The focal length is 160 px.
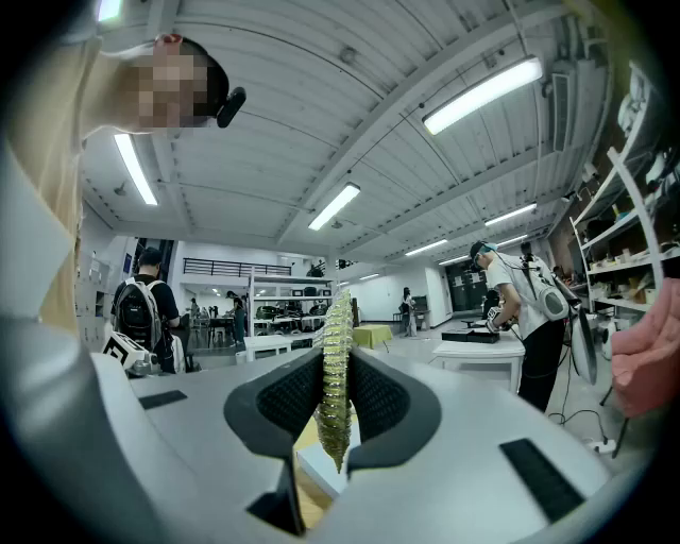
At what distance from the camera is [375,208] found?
3.05 m

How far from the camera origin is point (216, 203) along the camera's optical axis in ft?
7.73

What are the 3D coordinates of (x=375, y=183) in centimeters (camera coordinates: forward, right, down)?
(233.6, 61.0, -138.4)

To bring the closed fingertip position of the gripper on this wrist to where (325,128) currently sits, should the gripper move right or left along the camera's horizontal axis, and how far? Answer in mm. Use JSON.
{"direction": "left", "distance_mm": 120}

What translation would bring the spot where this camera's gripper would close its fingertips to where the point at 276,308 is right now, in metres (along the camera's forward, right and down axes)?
(3.030, -1.231, 0.735)

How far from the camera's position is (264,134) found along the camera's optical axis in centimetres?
139.7

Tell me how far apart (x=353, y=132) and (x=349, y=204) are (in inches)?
56.09

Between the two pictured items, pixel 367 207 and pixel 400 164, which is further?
pixel 367 207

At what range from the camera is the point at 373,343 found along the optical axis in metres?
3.26

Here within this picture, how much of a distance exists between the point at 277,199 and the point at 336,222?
110.2cm

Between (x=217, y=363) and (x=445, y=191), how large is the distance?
18.766 ft

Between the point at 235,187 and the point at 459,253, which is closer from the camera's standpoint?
the point at 235,187

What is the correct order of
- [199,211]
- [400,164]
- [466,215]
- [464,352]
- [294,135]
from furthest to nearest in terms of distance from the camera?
[466,215]
[199,211]
[400,164]
[294,135]
[464,352]

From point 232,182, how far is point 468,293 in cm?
736.8

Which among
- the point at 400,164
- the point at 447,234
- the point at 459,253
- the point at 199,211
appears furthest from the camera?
the point at 459,253

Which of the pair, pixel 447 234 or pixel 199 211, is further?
pixel 447 234

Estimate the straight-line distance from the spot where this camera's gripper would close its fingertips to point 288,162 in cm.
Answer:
237.7

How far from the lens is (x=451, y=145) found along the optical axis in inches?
60.13

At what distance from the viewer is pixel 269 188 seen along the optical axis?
2282 millimetres

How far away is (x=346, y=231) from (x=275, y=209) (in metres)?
1.78

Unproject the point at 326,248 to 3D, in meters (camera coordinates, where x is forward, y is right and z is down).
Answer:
(4.735, -0.312, -0.661)

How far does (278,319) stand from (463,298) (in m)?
6.21

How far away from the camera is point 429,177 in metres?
2.18

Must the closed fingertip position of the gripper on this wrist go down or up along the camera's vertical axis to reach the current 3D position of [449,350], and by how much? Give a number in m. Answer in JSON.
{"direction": "down", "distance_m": 0.522}

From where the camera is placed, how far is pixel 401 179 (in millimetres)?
2236

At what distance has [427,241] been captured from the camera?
4.70 metres

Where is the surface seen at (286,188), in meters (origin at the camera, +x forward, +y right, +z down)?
(2.342, -0.810, -1.305)
